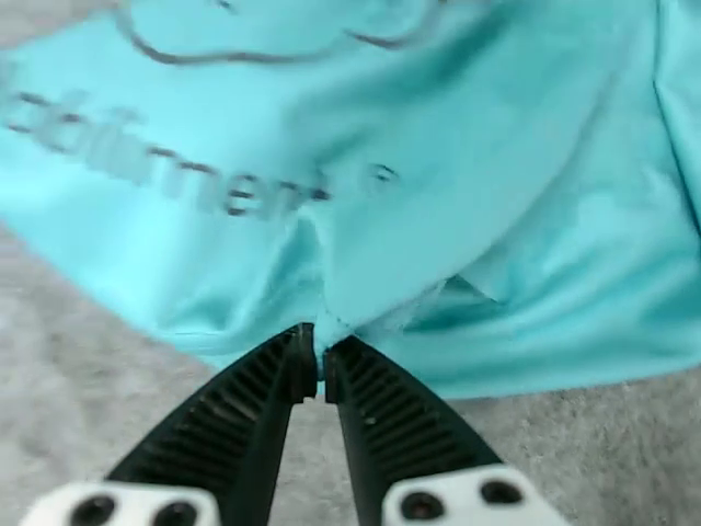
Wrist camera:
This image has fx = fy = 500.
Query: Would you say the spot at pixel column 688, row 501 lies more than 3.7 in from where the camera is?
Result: Yes
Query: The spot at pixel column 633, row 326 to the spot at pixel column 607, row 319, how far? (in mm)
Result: Around 10 mm
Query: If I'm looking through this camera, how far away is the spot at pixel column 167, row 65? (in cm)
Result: Around 17.4 cm
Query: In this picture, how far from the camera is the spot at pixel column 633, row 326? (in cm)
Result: Around 17.2 cm
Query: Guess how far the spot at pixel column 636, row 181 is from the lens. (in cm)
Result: Around 17.8 cm
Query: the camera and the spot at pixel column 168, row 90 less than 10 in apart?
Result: Yes
